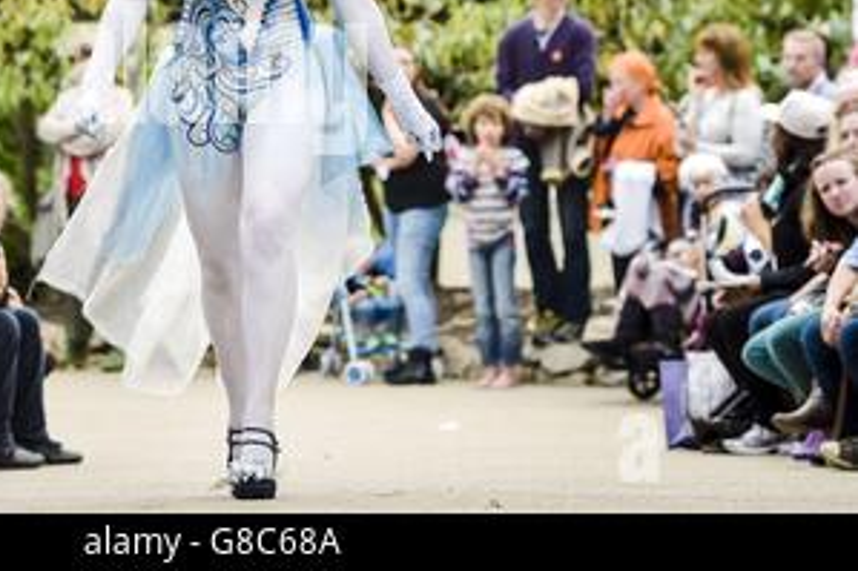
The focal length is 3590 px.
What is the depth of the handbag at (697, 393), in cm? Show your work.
Endpoints: (688, 351), (688, 444)
Physical span ≈ 34.3 cm
Apparent span = 444 - 351 = 93 px
Depth = focal length * physical span / apparent span = 3590 * 34.3 / 93 = 1324.1 cm
